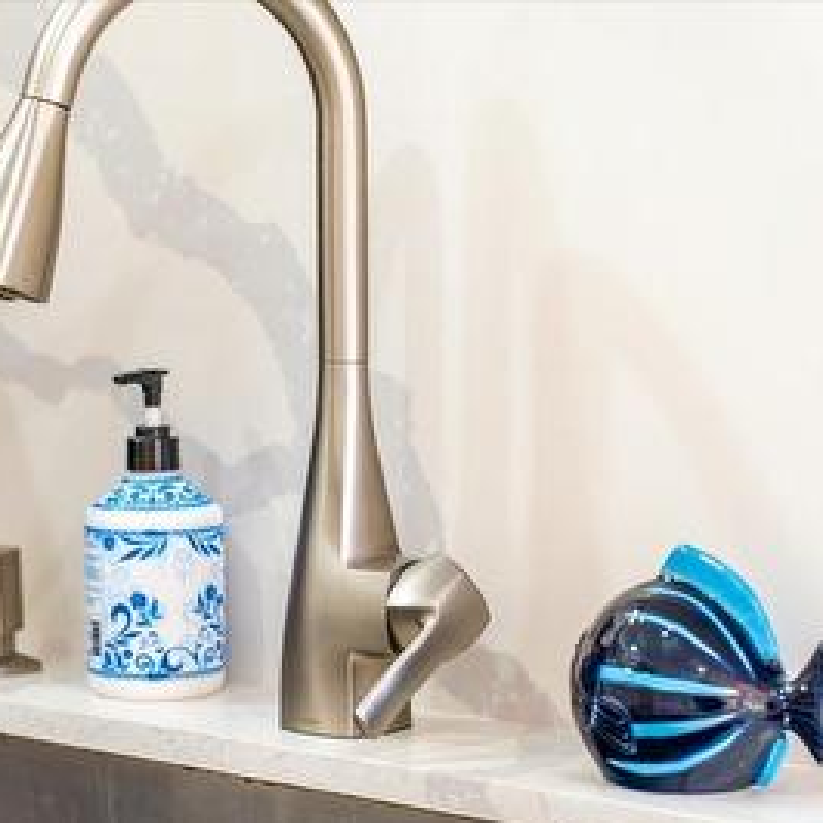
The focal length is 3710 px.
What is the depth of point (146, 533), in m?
2.211
